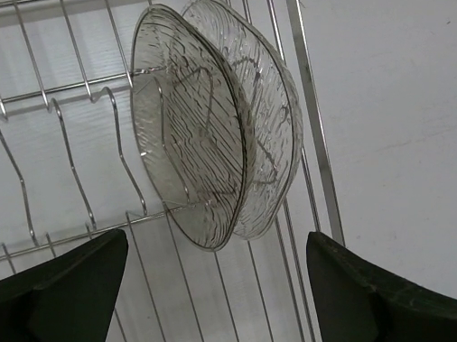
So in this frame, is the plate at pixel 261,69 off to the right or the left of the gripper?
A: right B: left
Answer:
A
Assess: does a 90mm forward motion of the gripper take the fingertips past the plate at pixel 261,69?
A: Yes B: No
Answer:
A
